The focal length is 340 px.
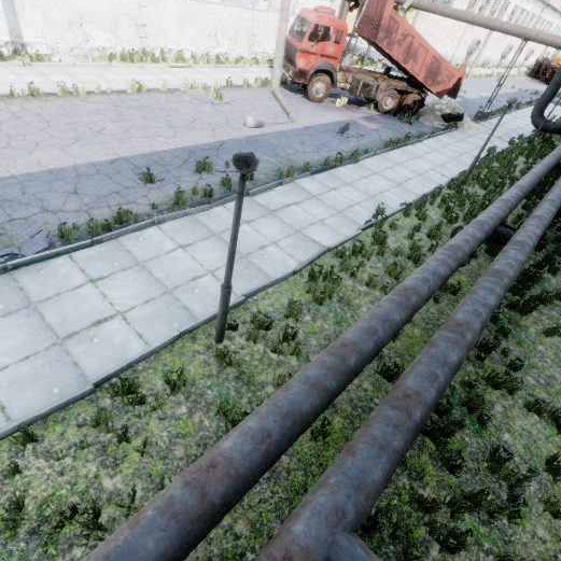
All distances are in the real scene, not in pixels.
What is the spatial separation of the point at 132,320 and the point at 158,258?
174cm

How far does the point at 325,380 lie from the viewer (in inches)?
173

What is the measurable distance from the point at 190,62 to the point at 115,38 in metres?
3.94

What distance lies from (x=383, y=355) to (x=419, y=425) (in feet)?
7.08

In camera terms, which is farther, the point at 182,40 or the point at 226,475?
the point at 182,40

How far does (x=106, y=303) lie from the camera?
6.14 m

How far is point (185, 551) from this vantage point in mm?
2975

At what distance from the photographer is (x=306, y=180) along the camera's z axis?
38.0 ft

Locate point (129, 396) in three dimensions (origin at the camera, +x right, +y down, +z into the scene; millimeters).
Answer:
(-2216, 1713, 5001)

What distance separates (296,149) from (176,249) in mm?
7995

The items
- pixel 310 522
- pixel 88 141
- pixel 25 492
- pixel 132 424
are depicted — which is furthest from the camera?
pixel 88 141

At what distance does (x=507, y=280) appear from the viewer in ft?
23.7

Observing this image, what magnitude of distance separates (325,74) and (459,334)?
1776 centimetres

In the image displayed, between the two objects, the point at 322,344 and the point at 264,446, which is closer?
the point at 264,446

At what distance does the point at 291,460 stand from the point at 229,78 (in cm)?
1839

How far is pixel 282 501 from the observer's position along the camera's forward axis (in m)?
4.42

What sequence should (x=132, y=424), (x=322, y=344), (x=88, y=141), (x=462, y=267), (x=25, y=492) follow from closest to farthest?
1. (x=25, y=492)
2. (x=132, y=424)
3. (x=322, y=344)
4. (x=462, y=267)
5. (x=88, y=141)

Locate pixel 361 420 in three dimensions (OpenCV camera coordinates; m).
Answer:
(1.30, 2.26, 5.52)

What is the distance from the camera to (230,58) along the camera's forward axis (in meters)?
22.1

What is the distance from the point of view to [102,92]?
45.3 ft

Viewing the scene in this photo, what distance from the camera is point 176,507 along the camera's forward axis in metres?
3.05

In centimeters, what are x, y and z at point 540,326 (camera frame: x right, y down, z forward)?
(625, 112, 838)

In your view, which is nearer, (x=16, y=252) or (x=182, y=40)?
(x=16, y=252)
